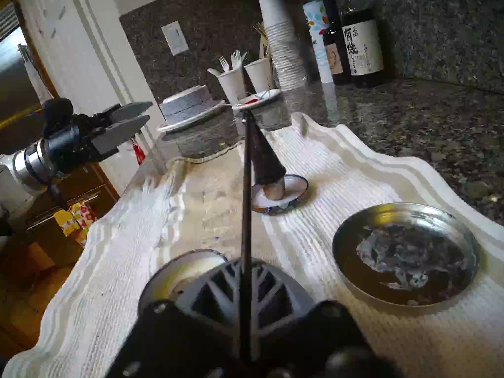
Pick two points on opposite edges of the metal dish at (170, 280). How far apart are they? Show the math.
True span ≈ 5.4 cm
Opposite edges: (137, 306), (213, 249)
Span in the image = √((213 - 137)² + (306 - 249)²) = 95 px
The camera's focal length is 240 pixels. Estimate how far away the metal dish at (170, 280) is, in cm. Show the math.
Distance = focal length · true span / span in the image = 240 · 5.4 / 95 = 13.6 cm
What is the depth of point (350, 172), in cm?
22.7
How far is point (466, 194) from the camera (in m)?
0.156
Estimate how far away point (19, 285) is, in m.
1.981
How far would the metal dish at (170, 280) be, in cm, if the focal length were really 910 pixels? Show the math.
Distance = focal length · true span / span in the image = 910 · 5.4 / 95 = 51.7 cm
